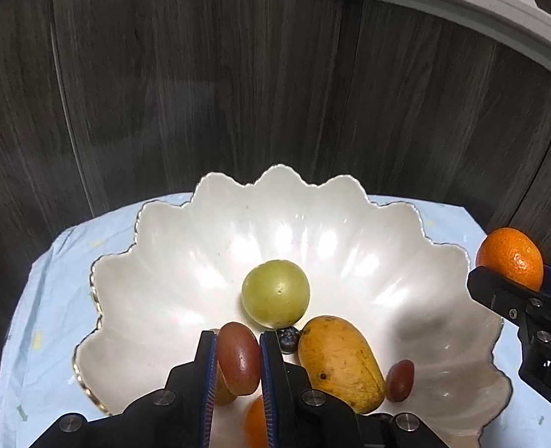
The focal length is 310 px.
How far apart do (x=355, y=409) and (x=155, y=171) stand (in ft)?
1.148

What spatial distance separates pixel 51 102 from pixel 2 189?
0.106m

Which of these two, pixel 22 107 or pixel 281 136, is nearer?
pixel 22 107

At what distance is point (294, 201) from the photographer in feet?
0.890

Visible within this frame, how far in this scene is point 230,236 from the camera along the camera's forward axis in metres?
0.250

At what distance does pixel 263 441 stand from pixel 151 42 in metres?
0.367

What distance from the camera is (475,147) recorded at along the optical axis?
14.78 inches

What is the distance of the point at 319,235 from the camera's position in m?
0.274

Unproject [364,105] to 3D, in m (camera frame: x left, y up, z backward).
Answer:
(-0.158, 0.209, -0.493)

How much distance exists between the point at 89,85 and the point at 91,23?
2.72 inches

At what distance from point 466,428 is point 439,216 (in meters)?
0.293

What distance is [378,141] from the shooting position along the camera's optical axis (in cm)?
50.6

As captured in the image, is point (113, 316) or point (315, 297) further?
point (315, 297)

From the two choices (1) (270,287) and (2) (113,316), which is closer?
(2) (113,316)

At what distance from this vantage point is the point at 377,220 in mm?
266

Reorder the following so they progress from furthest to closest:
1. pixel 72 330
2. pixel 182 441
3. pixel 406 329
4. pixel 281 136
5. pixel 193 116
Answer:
pixel 281 136 > pixel 193 116 > pixel 406 329 > pixel 72 330 > pixel 182 441

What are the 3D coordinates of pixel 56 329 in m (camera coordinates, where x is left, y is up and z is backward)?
(0.171, -0.079, -0.184)

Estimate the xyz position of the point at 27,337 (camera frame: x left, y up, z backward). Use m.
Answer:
(0.193, -0.084, -0.169)

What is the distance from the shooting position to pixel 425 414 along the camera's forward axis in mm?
165

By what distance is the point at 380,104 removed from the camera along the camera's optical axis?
47.2 centimetres

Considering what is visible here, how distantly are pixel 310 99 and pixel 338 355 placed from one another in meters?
0.458

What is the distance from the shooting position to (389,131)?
481 millimetres

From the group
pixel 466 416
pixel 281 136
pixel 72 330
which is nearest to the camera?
pixel 466 416
